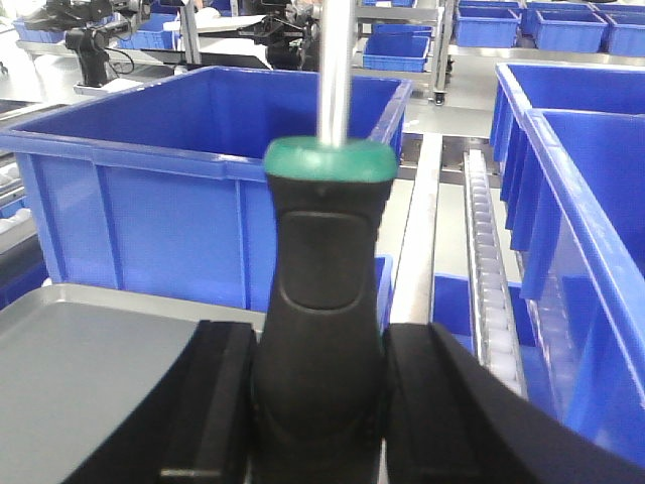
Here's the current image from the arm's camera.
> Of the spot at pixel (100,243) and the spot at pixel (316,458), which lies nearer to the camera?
the spot at pixel (316,458)
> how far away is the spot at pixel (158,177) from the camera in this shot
17in
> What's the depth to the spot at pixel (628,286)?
10in
